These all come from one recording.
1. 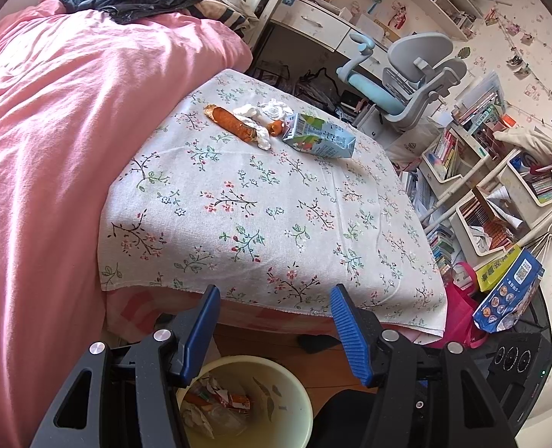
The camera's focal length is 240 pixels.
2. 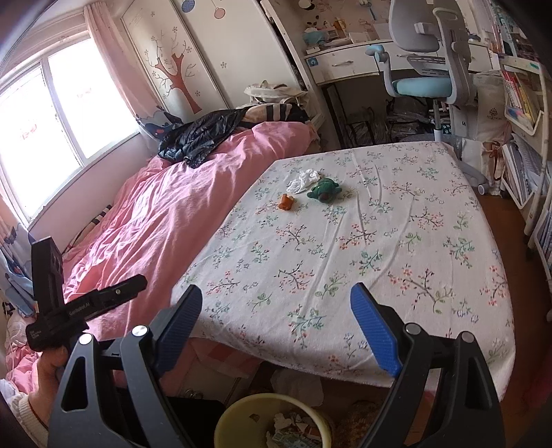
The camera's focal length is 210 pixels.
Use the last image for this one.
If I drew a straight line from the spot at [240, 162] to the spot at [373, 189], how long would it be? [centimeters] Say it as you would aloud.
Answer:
Forty-two centimetres.
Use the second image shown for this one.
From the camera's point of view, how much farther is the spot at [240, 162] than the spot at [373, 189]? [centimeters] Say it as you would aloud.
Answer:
Twenty-seven centimetres.
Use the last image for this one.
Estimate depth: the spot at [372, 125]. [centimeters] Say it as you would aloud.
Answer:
One hundred twenty-seven centimetres.
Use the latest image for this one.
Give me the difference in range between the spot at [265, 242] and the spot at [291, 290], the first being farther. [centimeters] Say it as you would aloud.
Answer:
Ten centimetres.
